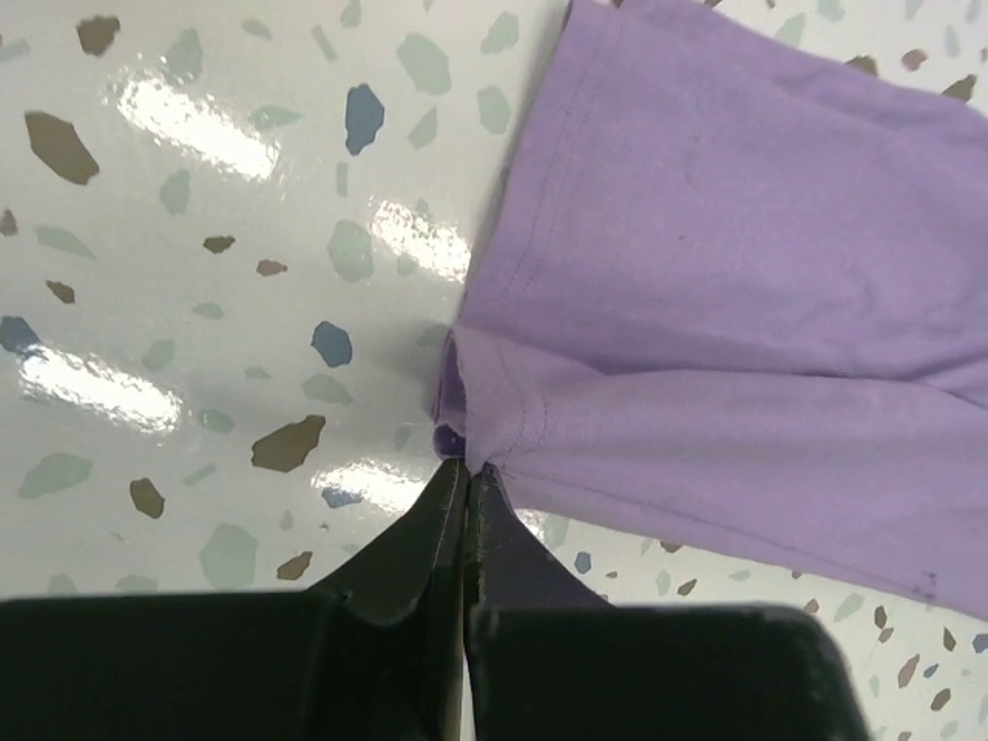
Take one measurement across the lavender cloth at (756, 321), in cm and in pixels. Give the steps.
Actual size ≈ 20.8 cm
Opposite edges: (702, 547), (819, 60)
Apparent size = √((819 − 702)² + (547 − 60)²) = 501 px
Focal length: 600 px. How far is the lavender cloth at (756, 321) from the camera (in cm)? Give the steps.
Distance = focal length × actual size ÷ apparent size = 600 × 20.8 ÷ 501 = 24.9 cm
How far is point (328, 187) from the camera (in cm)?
19.2
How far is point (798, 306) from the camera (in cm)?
25.5
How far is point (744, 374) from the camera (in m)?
0.258
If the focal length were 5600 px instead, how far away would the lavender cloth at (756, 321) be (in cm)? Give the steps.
Distance = focal length × actual size ÷ apparent size = 5600 × 20.8 ÷ 501 = 232.5 cm
